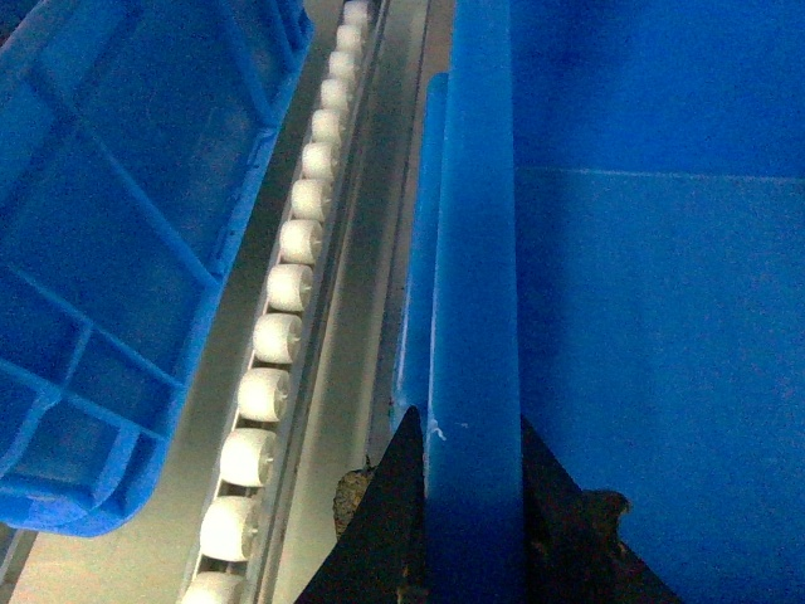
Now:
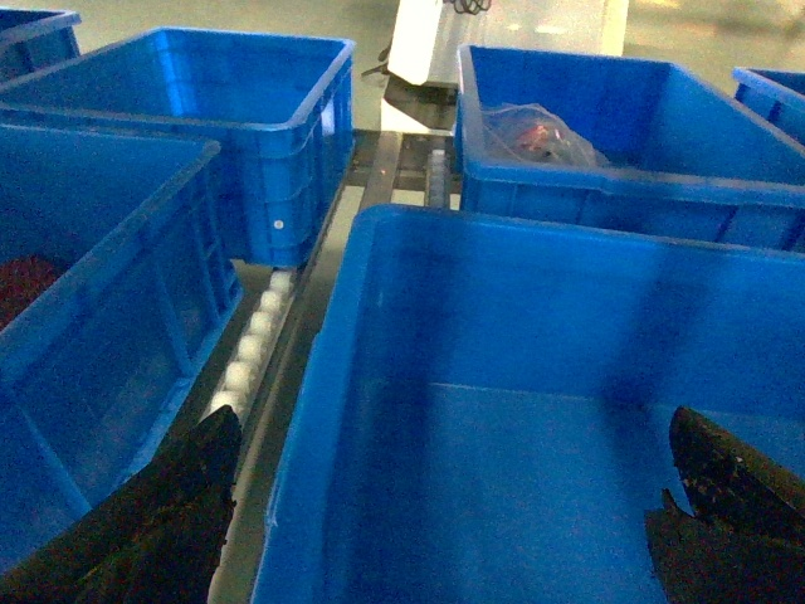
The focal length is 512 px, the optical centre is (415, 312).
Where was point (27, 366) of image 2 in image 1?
[79, 74]
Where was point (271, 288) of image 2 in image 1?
[346, 22]
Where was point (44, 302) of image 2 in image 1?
out of view
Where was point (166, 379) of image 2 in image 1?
[247, 131]
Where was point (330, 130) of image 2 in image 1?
out of view
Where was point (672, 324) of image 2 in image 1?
out of view
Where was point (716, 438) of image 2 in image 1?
on the gripper
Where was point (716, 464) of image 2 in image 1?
on the gripper
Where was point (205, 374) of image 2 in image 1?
[288, 131]
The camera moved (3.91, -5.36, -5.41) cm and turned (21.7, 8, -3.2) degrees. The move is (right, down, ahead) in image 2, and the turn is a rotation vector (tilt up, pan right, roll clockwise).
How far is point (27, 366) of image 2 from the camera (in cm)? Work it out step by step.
Match in image 1: (79, 74)
Lens distortion: small
Corrected for the turn = (79, 74) rotated by (-21.7, -8, 3.2) degrees = (19, 251)
Disparity in y = 251 - 366 = -115 px
Pixels from centre = 251 - 312 = -61 px
Depth = (focal length * move down - pixels from centre * move ahead) / disparity = (512 * (-5.36) - (-61) * (-5.41)) / (-115) = (-2744.32 - 330.01) / (-115) = -3074.33 / (-115) = 26.7 cm
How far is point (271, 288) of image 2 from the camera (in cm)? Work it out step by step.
Match in image 1: (346, 22)
Lens distortion: small
Corrected for the turn = (346, 22) rotated by (-21.7, -8, 3.2) degrees = (294, 233)
Disparity in y = 233 - 288 = -55 px
Pixels from centre = 233 - 312 = -79 px
Depth = (focal length * move down - pixels from centre * move ahead) / disparity = (512 * (-5.36) - (-79) * (-5.41)) / (-55) = (-2744.32 - 427.39) / (-55) = -3171.71 / (-55) = 57.7 cm
